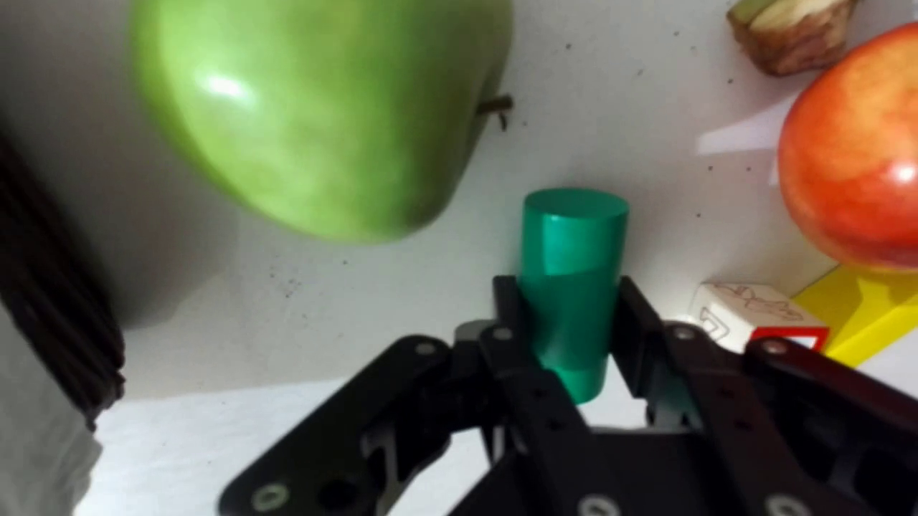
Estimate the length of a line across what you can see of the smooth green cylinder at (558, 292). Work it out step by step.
True size ≈ 2.7 cm
Edges: (519, 287), (615, 300)
Size in the image = √((615 - 519)² + (300 - 287)²) = 97 px
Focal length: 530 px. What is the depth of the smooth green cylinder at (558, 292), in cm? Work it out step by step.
Depth = focal length × true size / size in the image = 530 × 2.7 / 97 = 14.8 cm
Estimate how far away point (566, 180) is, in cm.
16.7
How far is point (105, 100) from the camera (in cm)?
13.6
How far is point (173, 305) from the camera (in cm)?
16.3
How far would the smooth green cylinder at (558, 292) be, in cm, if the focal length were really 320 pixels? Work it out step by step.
Depth = focal length × true size / size in the image = 320 × 2.7 / 97 = 8.9 cm
